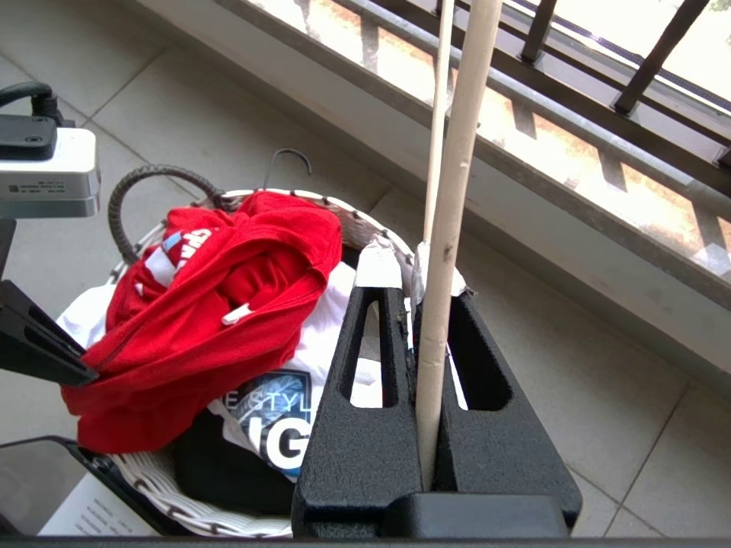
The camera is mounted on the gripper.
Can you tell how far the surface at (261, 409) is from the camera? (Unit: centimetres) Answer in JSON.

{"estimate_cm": 45.8}

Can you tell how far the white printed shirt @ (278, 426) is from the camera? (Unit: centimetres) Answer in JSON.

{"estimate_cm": 45.5}

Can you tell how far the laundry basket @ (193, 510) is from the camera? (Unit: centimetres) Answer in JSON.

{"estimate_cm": 45.5}

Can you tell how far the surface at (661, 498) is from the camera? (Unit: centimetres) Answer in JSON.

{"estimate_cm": 72.8}

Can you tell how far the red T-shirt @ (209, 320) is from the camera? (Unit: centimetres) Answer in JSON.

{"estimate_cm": 43.2}

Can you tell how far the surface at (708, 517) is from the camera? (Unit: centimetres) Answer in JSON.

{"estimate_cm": 71.6}

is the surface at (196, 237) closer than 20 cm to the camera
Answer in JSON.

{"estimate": false}

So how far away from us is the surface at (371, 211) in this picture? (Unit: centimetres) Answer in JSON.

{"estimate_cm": 91.2}

